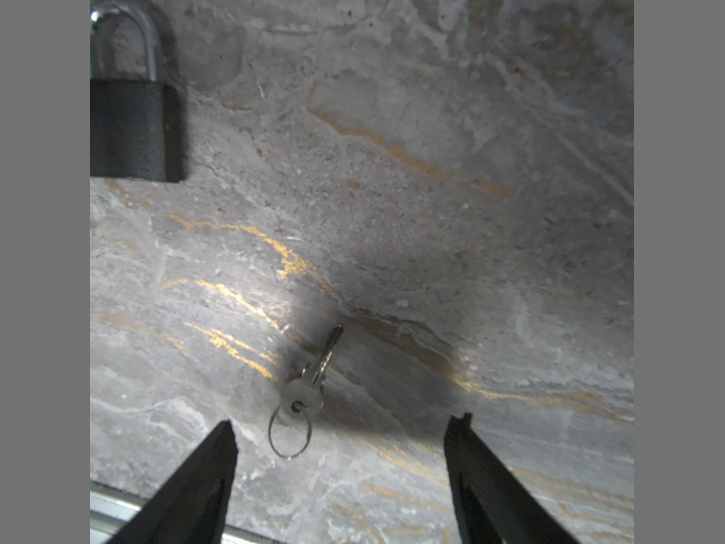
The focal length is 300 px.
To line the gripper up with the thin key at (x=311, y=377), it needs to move one centimetre left.
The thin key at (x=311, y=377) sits twelve centimetres from the camera.
